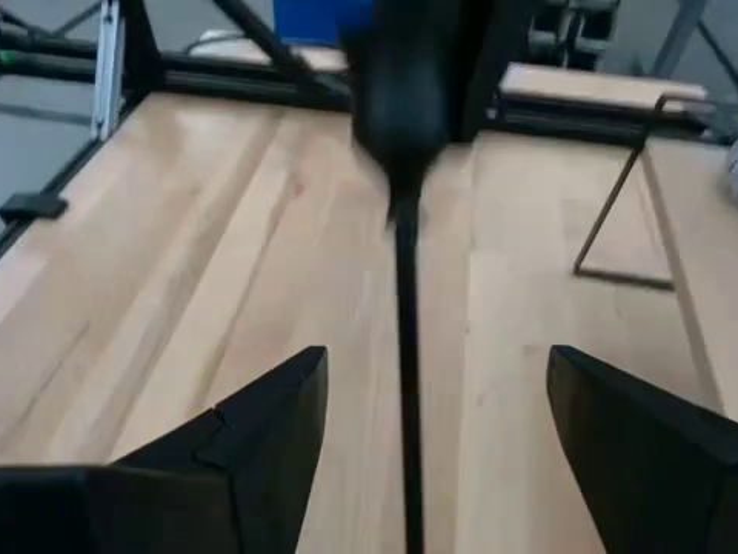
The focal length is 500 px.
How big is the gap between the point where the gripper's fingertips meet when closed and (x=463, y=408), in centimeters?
27.4

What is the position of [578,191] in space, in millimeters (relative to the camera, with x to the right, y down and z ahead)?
(232, -94, 539)

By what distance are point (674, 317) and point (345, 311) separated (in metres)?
0.288

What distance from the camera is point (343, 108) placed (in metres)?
0.626

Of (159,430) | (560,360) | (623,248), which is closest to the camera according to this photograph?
(560,360)

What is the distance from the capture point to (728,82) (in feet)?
8.356

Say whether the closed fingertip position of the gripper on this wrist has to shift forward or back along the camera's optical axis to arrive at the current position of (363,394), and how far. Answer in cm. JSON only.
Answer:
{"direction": "forward", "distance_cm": 26.4}

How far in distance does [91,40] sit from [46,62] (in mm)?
90

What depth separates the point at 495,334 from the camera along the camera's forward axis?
0.410 meters

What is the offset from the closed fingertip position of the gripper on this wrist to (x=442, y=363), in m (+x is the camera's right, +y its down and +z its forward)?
(0.043, 0.049, 0.281)

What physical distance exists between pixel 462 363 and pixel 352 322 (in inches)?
3.78

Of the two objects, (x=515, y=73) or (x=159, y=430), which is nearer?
(x=159, y=430)

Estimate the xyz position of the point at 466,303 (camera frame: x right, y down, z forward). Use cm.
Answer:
(8.6, 2.4, 43.1)

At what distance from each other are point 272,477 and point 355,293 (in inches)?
14.39

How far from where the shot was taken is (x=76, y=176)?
539 millimetres

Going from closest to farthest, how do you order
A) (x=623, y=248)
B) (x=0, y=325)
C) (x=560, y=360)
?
(x=560, y=360) → (x=0, y=325) → (x=623, y=248)

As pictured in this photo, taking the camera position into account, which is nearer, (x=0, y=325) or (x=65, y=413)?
(x=65, y=413)

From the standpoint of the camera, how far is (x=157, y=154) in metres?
0.567

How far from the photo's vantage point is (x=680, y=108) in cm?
62.6

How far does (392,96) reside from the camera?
0.344 ft

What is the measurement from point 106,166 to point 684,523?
60.5 centimetres

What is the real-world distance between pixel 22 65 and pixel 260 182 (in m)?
0.411

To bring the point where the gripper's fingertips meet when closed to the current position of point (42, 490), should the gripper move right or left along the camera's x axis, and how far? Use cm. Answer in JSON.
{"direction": "left", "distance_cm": 3.8}

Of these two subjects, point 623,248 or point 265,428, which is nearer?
point 265,428

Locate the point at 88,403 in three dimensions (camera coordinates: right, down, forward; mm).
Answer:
(-202, 92, 364)

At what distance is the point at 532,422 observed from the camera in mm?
358

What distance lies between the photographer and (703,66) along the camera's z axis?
2.663 metres
